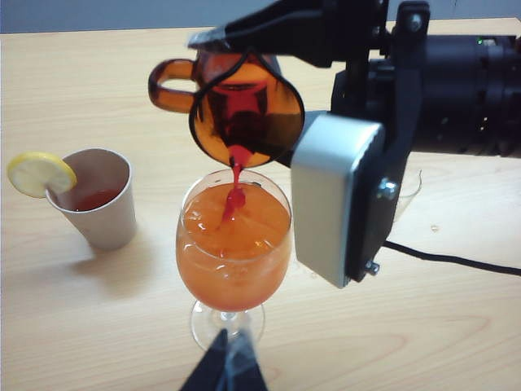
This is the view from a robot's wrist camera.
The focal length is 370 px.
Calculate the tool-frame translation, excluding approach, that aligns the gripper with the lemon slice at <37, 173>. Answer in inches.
Left: 7.7 inches; down: 2.4 inches
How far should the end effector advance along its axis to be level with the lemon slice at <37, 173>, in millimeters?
Around 228 millimeters
